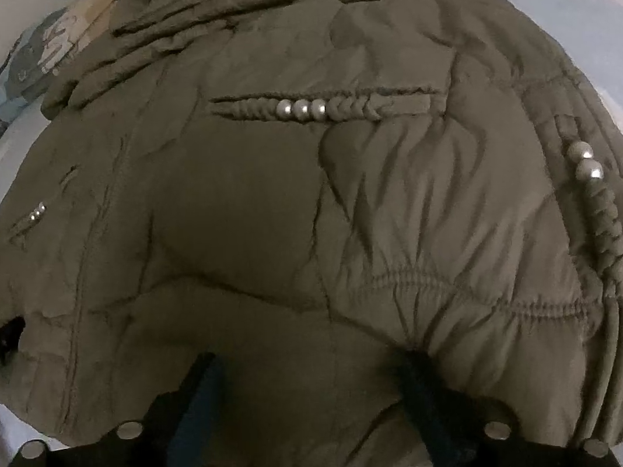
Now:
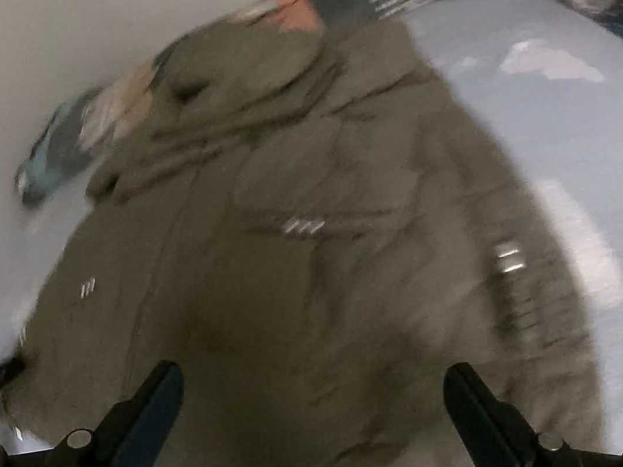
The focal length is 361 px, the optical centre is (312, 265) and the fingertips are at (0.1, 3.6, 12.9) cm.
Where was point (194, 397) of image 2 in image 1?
[169, 345]
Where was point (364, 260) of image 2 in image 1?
[394, 158]
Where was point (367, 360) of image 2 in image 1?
[411, 293]
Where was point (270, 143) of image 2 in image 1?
[255, 25]
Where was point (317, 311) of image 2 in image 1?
[330, 225]
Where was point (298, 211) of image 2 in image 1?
[294, 91]
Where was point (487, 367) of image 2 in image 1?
[566, 307]
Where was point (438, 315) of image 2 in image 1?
[504, 236]
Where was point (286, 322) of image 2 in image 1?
[288, 239]
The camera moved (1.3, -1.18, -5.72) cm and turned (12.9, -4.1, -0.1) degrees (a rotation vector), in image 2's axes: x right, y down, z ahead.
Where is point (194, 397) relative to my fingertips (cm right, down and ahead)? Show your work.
Match in image 1: (169, 345)
Lens distortion: too large to triangulate
Estimated depth: about 19.0 cm
Right of the camera: about -6.8 cm
Down from the camera: about 7.6 cm
From the fingertips = (right, down, depth) - fingertips = (-6.8, 7.6, 19.0) - (0.1, 3.6, 12.9) = (-6.9, 4.0, 6.1) cm
Between the fingers? no
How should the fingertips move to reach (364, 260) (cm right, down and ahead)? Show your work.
Match in image 1: (394, 158)
Lens distortion: small
Corrected for the turn = (394, 158) rotated by (-12.9, 4.1, 0.1) degrees = (418, 241)
Disparity in x = 418 - 364 = 54 px
Pixels from centre = 418 - 312 = 106 px
Depth = (focal length * move right - pixels from centre * move ahead) / disparity = (361 * 1.3 - 106 * (-5.72)) / 54 = (469.3 - (-606.32)) / 54 = 1075.62 / 54 = 19.9 cm
Right of the camera = (x - centre x) * depth / focal length = (364 - 312) * 19.9 / 361 = 2.9 cm
Down from the camera = (y - centre y) * depth / focal length = (260 - 265) * 19.9 / 361 = -0.3 cm
From the fingertips = (right, down, depth) - fingertips = (2.9, -0.3, 19.9) - (0.1, 3.6, 12.9) = (2.8, -3.9, 7.0) cm
Between the fingers? no
